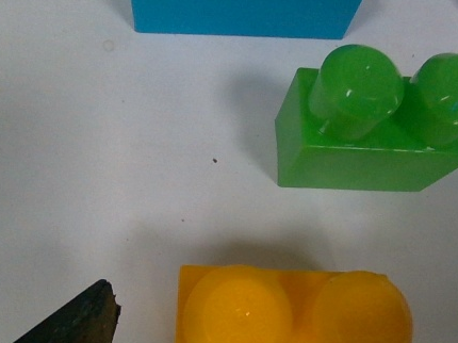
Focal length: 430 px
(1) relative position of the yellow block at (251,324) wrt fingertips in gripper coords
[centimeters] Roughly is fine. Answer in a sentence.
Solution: Shift 1 cm to the left, 0 cm down and 1 cm back.
